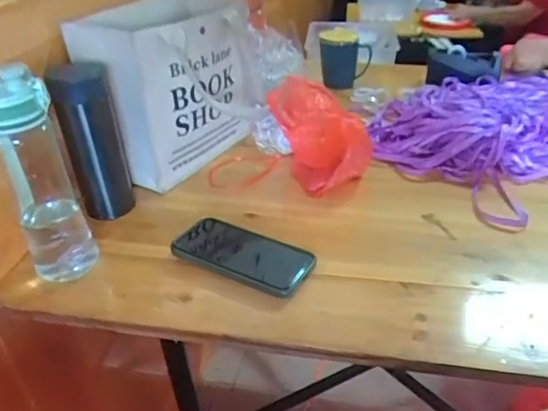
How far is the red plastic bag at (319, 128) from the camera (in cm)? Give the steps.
Edge pixels: (291, 76), (339, 186)
Actual size ≈ 17.4 cm
Apparent size = √((339 − 291)² + (186 − 76)²) = 120 px
Focal length ≈ 500 px
Distance from the camera = focal length × actual size / apparent size = 500 × 17.4 / 120 = 72.5 cm
